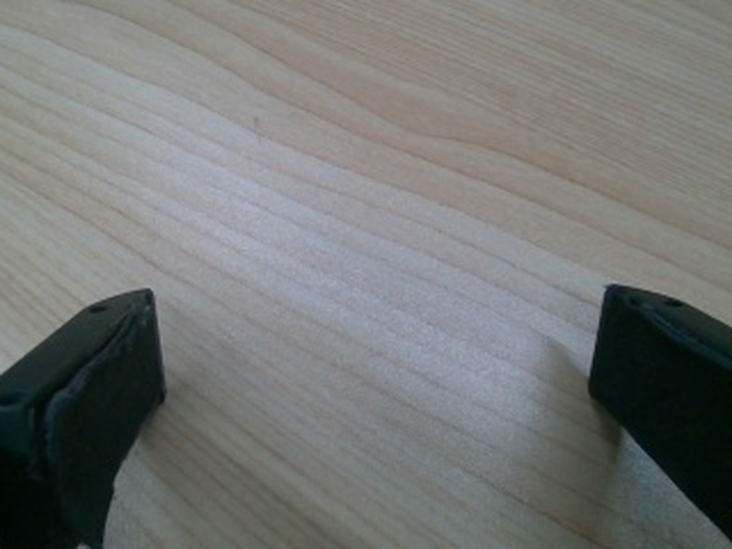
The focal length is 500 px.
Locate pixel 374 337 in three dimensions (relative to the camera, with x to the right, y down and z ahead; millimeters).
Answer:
(1, 13, 107)

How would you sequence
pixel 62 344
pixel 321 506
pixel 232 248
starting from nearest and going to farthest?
pixel 62 344 < pixel 321 506 < pixel 232 248

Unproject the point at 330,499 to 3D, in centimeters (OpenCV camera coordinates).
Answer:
(-0.7, 4.2, 9.2)

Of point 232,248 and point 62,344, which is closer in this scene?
point 62,344

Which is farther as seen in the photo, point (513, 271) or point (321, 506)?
point (513, 271)

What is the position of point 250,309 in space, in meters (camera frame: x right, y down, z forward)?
(-0.025, 0.008, 0.107)

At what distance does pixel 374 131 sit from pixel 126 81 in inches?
2.85

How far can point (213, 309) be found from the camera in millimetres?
107

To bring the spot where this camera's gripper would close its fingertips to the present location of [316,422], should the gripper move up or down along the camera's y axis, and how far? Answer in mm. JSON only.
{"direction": "down", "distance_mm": 23}

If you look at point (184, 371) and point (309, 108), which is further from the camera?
point (309, 108)

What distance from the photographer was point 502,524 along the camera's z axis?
0.09 m

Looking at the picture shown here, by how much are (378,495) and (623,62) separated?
141mm

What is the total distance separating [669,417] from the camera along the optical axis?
74mm

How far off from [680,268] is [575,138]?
0.04 m

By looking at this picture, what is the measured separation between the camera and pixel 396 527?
0.297ft

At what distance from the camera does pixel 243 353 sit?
103 millimetres

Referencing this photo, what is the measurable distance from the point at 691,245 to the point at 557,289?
3.7cm

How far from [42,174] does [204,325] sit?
2.43 inches

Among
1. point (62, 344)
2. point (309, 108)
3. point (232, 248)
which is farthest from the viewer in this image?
point (309, 108)

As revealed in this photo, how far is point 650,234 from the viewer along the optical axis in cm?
12.4

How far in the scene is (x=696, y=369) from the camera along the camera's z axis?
0.07 m

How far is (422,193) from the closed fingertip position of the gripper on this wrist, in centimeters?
3.2

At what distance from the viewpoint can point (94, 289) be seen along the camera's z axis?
0.11m

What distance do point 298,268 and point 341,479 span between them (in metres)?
0.05

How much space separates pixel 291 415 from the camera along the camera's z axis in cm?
9.8

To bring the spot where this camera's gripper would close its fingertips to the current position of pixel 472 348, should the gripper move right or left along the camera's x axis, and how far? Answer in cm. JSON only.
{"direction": "right", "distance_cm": 2.1}

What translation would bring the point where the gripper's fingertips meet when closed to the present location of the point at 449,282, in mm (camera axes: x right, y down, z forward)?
(17, -5, 2)
